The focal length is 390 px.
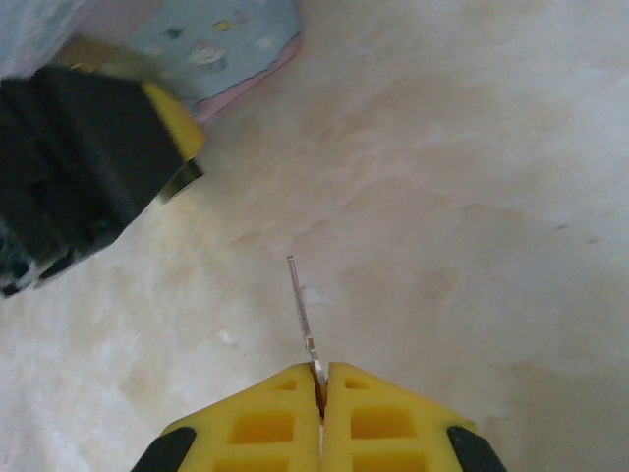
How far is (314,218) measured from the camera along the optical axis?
0.528 feet

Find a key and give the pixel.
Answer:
(302, 306)

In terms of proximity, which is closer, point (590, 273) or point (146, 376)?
point (590, 273)

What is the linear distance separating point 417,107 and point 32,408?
0.337 metres

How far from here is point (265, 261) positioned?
0.567 feet

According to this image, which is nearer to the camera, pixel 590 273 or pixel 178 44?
pixel 590 273

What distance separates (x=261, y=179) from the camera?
0.183 metres

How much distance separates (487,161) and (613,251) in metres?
0.043

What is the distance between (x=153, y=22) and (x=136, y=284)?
0.147 m

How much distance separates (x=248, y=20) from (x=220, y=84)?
0.038m

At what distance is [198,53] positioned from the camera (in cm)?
16.4

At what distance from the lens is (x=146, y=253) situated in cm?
23.0

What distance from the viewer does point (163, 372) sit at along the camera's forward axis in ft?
0.665

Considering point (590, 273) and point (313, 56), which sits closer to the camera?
point (590, 273)

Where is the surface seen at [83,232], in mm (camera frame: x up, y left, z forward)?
(3, 76, 126)

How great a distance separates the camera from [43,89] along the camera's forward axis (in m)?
0.124

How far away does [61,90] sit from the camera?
0.126 m

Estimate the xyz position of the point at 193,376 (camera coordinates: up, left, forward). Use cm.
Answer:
(-6.7, 6.0, 18.9)
